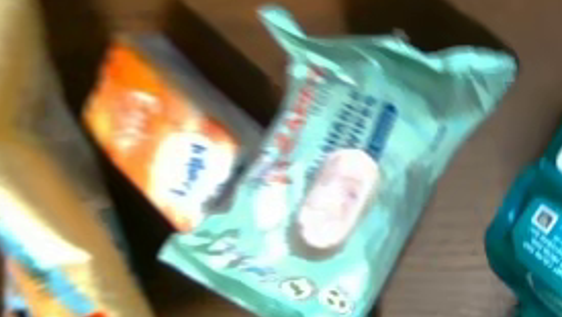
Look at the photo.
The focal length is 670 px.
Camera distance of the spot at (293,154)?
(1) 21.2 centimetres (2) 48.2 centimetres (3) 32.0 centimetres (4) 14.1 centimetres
1
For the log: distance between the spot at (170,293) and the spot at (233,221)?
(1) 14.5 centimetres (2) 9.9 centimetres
2
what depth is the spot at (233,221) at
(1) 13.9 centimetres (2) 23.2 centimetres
2
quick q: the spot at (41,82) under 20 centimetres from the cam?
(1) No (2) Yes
1
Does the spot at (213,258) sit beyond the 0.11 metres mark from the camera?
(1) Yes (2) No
1
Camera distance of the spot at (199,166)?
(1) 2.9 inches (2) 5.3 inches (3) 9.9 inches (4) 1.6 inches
3
